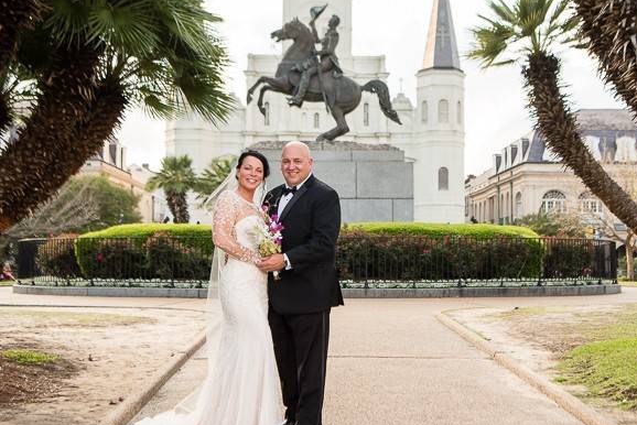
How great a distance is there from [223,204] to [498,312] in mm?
9808

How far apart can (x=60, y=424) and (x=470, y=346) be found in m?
6.02

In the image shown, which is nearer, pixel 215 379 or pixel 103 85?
pixel 215 379

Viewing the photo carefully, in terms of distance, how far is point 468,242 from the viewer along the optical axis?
19.8m

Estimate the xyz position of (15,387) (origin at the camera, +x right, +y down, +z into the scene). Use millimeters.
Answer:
(-2551, 1473, 7116)

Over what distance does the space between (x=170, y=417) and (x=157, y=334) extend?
544 cm

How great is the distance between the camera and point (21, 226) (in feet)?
159

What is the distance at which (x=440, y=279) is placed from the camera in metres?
19.9

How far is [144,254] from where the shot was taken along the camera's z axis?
66.5ft

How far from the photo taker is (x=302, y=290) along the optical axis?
5.70m

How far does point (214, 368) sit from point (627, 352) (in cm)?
488

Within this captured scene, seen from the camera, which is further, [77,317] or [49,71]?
[77,317]

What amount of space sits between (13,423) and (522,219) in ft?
240

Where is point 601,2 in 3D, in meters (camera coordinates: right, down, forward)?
(2.68, -1.99, 7.90)

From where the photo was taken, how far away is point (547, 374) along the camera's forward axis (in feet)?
26.6

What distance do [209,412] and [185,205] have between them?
49.5 m

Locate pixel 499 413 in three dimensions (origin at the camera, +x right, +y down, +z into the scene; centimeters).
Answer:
(145, 160, 670)

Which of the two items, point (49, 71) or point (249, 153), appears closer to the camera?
point (249, 153)

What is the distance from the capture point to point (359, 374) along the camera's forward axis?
844 centimetres

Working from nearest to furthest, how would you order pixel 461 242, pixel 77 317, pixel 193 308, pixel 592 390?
pixel 592 390
pixel 77 317
pixel 193 308
pixel 461 242

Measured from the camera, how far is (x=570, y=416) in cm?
658

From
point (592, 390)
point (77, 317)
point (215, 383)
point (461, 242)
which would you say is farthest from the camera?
point (461, 242)

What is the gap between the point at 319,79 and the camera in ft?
72.4
